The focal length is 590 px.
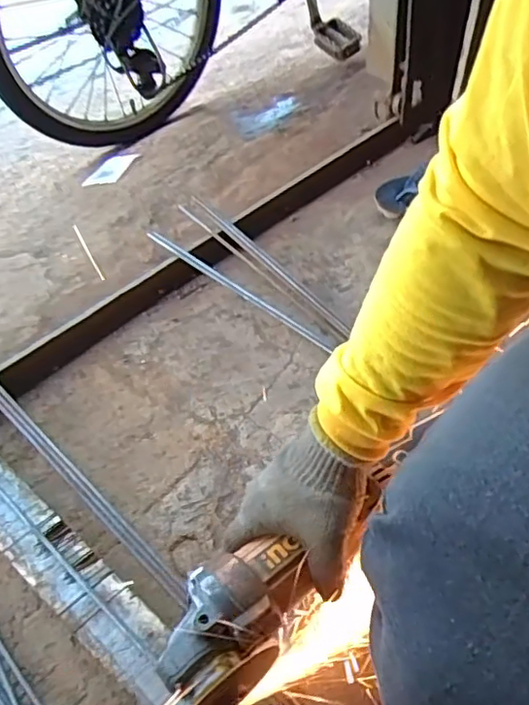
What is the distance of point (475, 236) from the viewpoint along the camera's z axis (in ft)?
1.08

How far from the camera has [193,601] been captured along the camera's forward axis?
1.396 ft

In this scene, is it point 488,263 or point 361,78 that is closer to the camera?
point 488,263

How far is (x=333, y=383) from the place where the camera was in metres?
0.42

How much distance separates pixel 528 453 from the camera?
0.13 metres

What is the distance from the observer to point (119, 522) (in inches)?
23.16

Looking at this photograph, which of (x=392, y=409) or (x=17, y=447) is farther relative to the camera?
(x=17, y=447)

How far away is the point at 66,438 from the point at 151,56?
774 mm

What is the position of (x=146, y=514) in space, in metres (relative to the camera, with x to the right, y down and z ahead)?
(-0.124, 0.173, 0.621)

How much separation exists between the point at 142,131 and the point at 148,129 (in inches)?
0.64

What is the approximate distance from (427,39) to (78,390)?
30.36 inches

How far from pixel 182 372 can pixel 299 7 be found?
1372mm

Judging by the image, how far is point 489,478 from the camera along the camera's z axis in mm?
133

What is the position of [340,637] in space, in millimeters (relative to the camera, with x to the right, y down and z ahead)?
(63, 240, 469)

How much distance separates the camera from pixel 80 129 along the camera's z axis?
1.19m

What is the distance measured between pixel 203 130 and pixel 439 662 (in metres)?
1.19

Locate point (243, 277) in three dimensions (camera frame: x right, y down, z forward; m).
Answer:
(-0.027, -0.100, 0.847)

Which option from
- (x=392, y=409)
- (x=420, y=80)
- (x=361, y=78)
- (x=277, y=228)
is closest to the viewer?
(x=392, y=409)

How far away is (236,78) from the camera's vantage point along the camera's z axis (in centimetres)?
143.6

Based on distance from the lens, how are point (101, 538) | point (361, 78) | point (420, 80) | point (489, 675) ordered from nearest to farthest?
point (489, 675) → point (101, 538) → point (420, 80) → point (361, 78)

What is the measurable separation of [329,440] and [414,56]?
2.649 ft

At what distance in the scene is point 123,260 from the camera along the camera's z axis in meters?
0.93

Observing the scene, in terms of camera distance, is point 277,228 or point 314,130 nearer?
point 277,228
